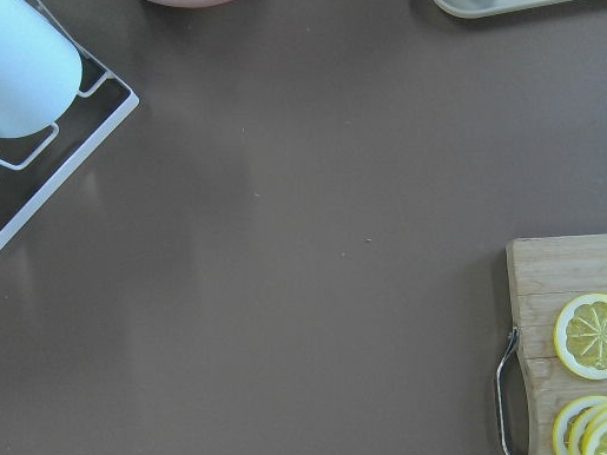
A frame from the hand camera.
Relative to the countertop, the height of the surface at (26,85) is 10.8 centimeters.
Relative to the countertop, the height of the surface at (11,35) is 12.5 centimeters.
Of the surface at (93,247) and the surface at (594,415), the surface at (594,415) is higher.
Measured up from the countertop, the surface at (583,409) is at 2.2 centimeters.
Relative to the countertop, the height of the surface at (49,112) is 9.2 centimeters.
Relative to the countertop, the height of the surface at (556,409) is 1.8 centimeters.
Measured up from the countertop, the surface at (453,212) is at 0.0 centimeters.
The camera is 40.0 centimeters above the countertop.
